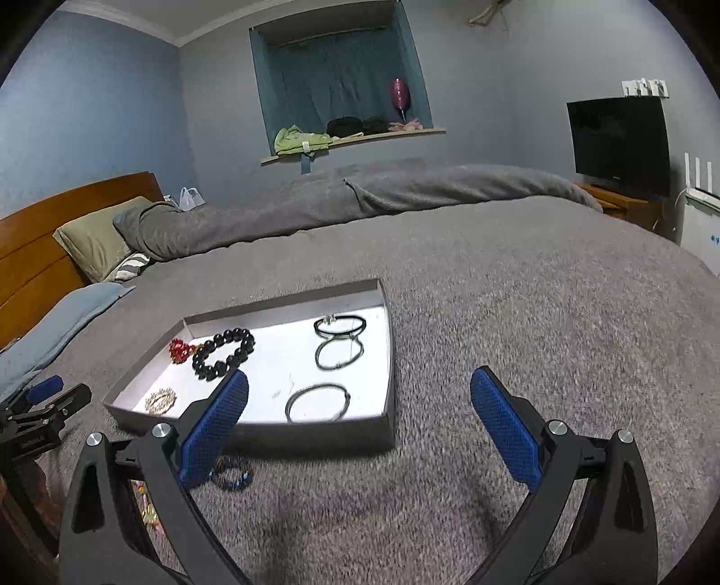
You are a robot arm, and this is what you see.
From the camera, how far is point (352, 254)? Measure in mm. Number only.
526
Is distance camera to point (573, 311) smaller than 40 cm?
yes
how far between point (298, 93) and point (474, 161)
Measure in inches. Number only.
74.7
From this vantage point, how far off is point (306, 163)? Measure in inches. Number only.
84.5
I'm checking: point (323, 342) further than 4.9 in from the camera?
yes
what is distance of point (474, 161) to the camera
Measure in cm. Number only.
209.1
